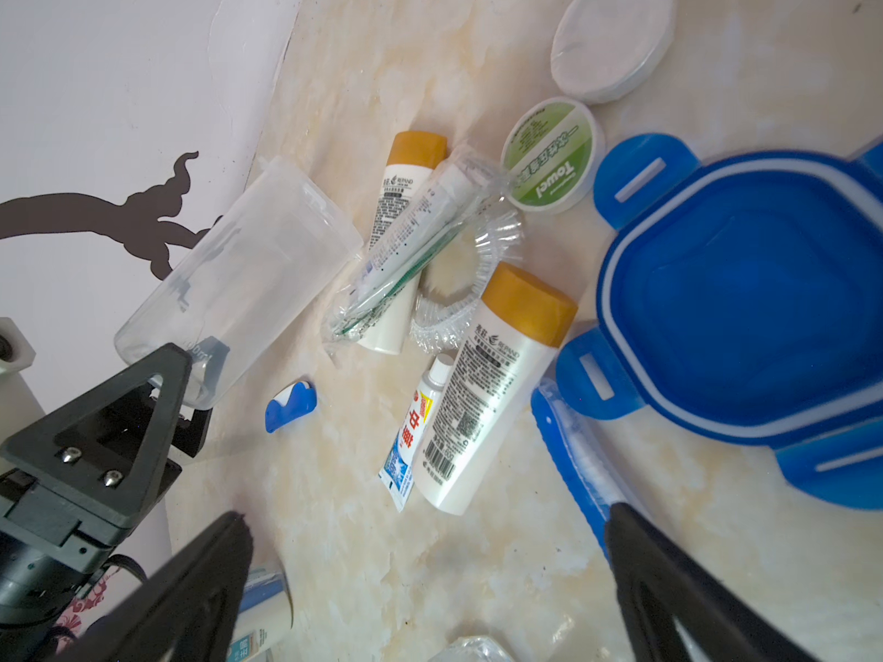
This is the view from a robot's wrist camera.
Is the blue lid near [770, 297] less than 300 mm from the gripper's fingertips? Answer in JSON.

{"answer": true}

